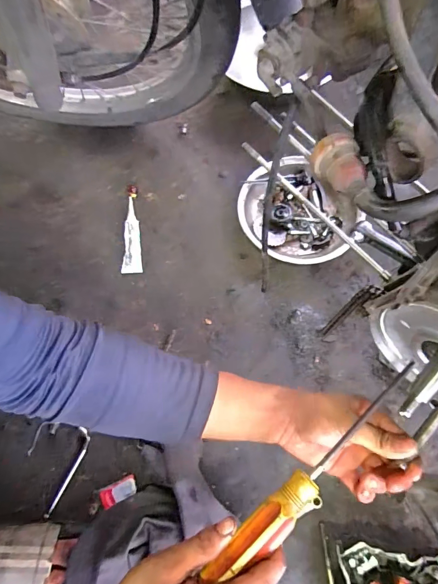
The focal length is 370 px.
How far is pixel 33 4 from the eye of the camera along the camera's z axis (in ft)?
1.108

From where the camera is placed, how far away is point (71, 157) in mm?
709

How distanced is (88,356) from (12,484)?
0.348 meters

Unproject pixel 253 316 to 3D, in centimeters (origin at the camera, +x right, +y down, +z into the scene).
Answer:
(5.7, 4.0, 60.7)

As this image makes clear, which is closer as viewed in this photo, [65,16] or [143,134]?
[65,16]

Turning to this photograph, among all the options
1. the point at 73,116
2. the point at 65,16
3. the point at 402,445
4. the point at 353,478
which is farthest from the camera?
the point at 73,116

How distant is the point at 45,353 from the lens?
1.047 ft

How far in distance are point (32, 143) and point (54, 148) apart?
45mm

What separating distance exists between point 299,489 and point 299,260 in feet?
1.254

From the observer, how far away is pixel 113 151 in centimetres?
71.8

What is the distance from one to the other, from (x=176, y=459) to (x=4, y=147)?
65.6 centimetres

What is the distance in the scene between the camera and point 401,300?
258 mm

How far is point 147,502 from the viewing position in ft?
1.574

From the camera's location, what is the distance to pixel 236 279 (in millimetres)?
631

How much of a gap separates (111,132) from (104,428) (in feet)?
1.924

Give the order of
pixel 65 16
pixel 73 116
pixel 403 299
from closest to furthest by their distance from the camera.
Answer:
pixel 403 299 → pixel 65 16 → pixel 73 116

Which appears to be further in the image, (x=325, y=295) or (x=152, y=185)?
(x=152, y=185)

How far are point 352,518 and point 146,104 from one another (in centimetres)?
73.0

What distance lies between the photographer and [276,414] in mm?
357

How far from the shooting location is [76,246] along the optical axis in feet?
2.185

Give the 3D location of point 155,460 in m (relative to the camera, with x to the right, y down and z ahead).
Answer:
(-0.088, 0.234, 0.509)

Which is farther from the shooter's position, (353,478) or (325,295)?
(325,295)

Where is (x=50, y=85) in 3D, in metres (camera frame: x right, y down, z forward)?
(-0.215, -0.264, 0.478)
